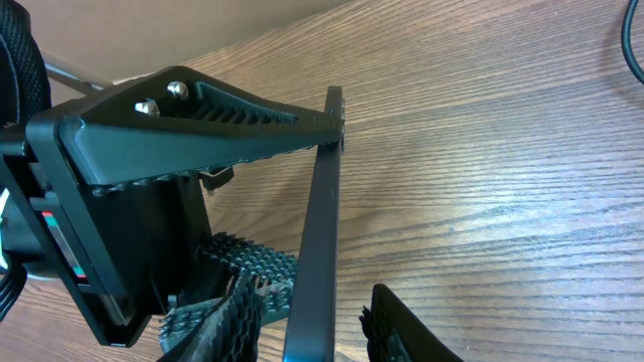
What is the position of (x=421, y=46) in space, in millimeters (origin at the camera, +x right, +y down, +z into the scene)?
(103, -135, 330)

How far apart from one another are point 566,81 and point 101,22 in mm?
615

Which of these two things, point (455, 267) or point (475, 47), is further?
point (475, 47)

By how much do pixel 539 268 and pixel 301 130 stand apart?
222 millimetres

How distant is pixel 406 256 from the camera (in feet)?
0.923

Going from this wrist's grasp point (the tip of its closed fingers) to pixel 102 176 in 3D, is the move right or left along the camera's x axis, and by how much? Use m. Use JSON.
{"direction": "left", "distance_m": 0.063}

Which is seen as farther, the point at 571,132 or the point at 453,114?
the point at 453,114

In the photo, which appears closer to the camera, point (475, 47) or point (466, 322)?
point (466, 322)

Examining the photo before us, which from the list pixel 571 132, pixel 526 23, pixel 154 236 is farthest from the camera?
pixel 526 23

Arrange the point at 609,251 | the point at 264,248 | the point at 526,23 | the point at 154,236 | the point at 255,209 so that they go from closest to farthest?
1. the point at 154,236
2. the point at 264,248
3. the point at 609,251
4. the point at 526,23
5. the point at 255,209

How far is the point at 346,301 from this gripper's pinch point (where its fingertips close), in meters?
0.218

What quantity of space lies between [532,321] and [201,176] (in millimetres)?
244

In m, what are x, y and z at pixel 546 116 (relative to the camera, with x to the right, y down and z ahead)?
(0.181, -0.050, 0.257)

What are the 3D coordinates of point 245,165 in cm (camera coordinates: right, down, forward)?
(-9.2, -1.7, 40.6)

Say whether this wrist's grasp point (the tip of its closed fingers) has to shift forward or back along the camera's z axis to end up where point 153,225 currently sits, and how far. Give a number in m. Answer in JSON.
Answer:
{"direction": "forward", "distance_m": 0.043}

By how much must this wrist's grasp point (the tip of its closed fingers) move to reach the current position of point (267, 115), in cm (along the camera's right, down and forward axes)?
(-1.9, -5.8, 2.5)

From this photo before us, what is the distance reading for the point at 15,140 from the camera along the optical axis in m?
0.095

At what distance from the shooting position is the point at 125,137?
0.091 meters

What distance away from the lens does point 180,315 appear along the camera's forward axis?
146mm

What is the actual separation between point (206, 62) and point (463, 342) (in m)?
0.494

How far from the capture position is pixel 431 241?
10.82 inches

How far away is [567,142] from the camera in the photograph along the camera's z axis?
246 millimetres

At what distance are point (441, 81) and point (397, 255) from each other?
16.8 cm

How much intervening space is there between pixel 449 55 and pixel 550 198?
15.8 centimetres

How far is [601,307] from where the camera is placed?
21.2cm

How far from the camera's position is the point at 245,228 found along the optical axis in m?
0.378

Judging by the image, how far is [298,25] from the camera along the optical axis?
42.8 centimetres
